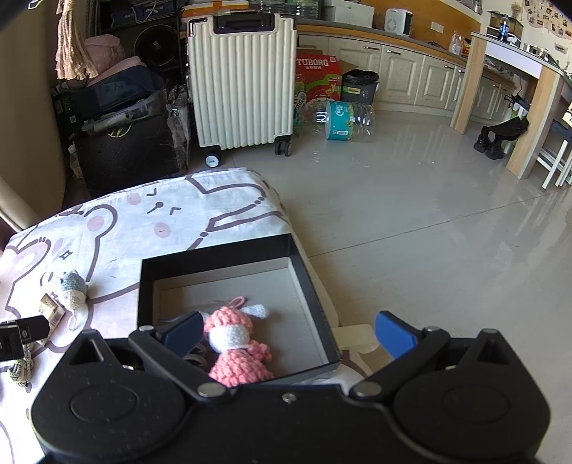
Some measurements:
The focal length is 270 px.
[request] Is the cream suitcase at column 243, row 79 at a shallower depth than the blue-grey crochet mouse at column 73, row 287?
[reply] no
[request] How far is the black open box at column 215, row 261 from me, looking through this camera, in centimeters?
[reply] 33.7 centimeters
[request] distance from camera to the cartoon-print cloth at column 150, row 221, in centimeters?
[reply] 44.8 centimeters
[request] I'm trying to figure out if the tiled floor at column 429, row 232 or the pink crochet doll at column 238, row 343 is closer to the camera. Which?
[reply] the pink crochet doll
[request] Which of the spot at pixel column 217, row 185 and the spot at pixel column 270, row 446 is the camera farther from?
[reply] the spot at pixel column 217, row 185
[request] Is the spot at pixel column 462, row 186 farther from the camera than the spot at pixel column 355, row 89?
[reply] no
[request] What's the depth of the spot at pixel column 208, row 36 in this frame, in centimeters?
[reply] 57.5 centimeters
